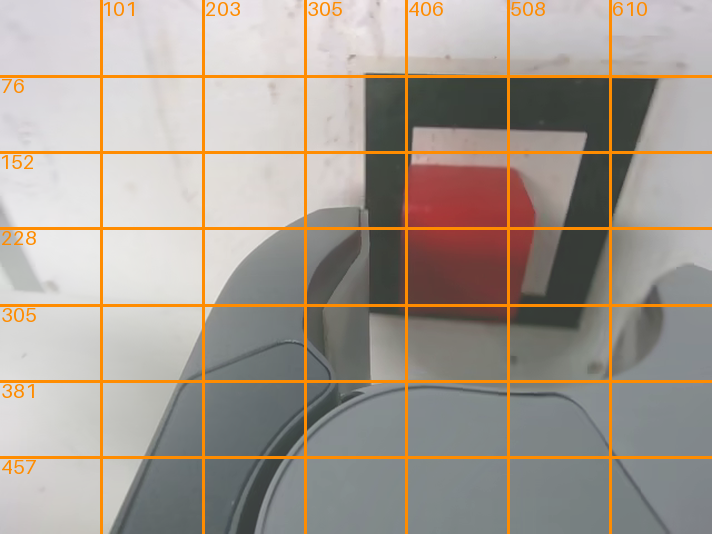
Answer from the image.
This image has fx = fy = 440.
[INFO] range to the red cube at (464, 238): 13 centimeters
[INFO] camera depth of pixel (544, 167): 16 centimeters
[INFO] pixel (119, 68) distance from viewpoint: 16 centimeters
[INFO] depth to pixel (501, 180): 15 centimeters
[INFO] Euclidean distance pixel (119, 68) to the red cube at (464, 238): 14 centimeters
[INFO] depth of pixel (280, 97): 16 centimeters
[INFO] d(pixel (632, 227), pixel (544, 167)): 4 centimeters
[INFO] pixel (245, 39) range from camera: 15 centimeters
